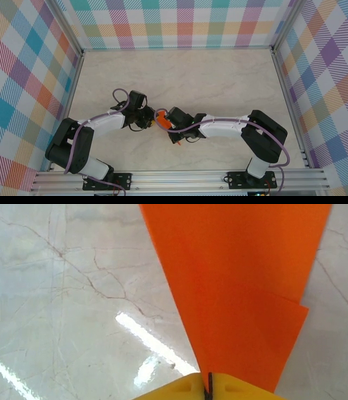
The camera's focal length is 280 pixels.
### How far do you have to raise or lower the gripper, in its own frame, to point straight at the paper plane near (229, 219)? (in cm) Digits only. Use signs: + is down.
-4.6

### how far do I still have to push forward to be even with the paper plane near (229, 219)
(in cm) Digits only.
4.6

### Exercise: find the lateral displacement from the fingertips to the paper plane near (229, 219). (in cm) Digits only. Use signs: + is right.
0.8

